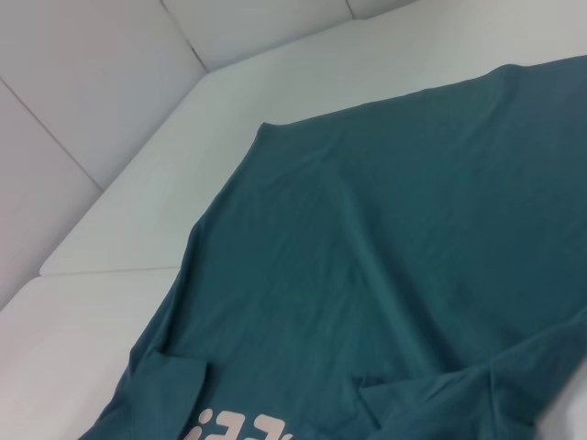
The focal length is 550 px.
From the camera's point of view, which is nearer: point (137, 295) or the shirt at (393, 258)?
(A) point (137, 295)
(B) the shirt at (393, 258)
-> (B)
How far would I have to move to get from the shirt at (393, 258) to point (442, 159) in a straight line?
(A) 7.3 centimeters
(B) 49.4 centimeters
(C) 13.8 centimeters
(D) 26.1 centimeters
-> (C)
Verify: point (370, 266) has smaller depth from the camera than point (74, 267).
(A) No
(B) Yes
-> (B)
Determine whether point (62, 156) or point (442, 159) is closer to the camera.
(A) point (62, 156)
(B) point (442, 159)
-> (B)
